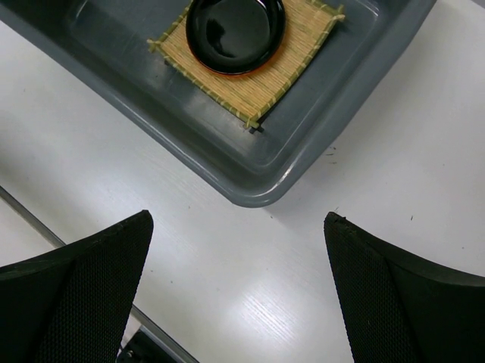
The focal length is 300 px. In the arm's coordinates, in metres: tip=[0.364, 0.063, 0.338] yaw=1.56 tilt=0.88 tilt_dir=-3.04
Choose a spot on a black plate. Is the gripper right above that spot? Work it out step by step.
Black plate: at (235, 35)
Spot straight below the gripper: (265, 198)
Error right in the image ≈ -0.058 m
Error up in the image ≈ 0.243 m
Image right, in the arm's axes = (cos(yaw), sin(yaw)) = (cos(1.56), sin(1.56)) = (0.011, 1.000)
Image up, in the arm's axes = (-sin(yaw), cos(yaw)) = (-1.000, 0.011)
Move = error right × image right + error up × image up = -0.058 × (0.011, 1.000) + 0.243 × (-1.000, 0.011) = (-0.244, -0.055) m
Goal = tip + move = (0.364, 0.063) + (-0.244, -0.055) = (0.120, 0.008) m
Distance to move = √((-0.244)² + (-0.055)²) = 0.250 m
Lined up (within 0.02 m)? 0.250 ≥ 0.02, so no
